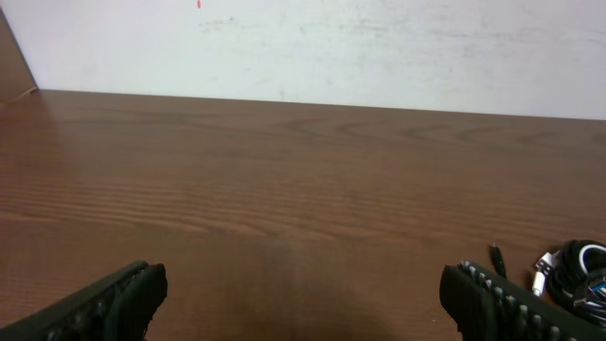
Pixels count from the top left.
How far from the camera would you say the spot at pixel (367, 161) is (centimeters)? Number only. 43.3
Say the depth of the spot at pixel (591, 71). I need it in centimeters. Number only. 52.9
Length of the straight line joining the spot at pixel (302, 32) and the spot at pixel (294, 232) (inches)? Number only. 13.7
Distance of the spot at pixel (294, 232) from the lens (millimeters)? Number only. 321
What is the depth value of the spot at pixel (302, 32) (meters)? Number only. 0.509
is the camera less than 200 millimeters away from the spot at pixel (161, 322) nope
